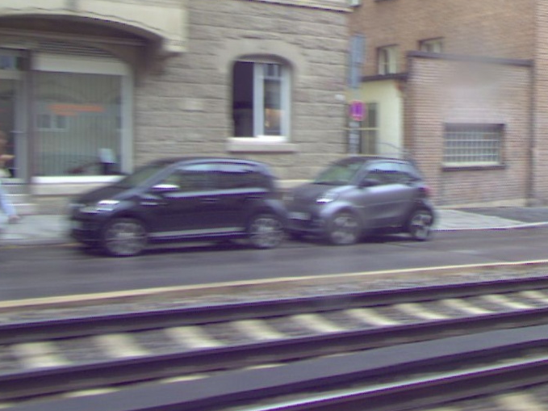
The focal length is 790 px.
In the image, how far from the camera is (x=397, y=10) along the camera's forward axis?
28128 mm

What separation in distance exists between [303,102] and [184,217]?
23.7ft

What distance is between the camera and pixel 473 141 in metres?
22.5

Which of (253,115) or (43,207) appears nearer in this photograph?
(43,207)

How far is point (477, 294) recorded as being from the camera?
9.11m

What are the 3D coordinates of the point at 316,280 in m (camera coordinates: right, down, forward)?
(0.50, 0.81, 9.04)

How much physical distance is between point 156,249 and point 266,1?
8.24 meters

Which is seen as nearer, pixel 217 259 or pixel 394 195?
pixel 217 259

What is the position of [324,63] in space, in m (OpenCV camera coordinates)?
(1.24, -3.35, 19.25)

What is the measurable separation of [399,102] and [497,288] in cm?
1234

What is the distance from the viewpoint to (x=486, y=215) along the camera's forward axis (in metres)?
19.5

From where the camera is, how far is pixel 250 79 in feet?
72.7

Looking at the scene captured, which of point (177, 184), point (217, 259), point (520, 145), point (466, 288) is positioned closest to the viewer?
point (466, 288)

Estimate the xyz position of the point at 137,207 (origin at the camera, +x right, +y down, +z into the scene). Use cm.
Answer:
(-204, 2, 1213)

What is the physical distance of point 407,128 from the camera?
69.2 ft

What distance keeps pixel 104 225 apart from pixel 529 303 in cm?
628

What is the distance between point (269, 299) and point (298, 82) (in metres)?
11.7

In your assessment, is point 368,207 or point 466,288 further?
point 368,207

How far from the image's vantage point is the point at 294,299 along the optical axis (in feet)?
26.5

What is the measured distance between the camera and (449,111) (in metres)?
21.7

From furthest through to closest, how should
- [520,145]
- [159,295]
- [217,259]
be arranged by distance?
[520,145] > [217,259] > [159,295]

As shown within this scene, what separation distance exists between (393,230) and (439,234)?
1.04m

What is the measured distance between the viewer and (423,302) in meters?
8.58
